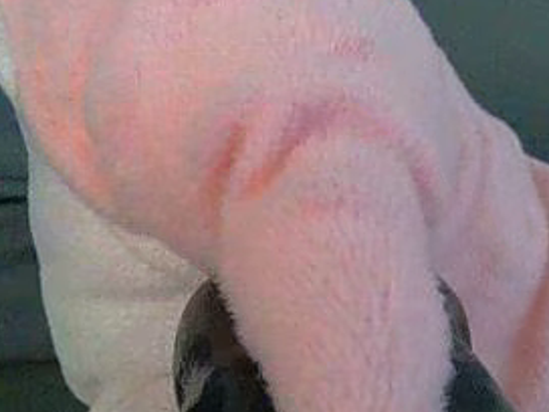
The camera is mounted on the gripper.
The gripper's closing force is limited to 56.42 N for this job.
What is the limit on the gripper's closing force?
56.42 N
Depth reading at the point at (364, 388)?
About 6.0 cm
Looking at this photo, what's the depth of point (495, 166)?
About 13.0 cm
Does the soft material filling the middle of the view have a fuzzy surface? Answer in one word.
Yes
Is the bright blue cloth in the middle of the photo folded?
The cloth is pink, not blue.
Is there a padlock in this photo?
No, there isn't one.
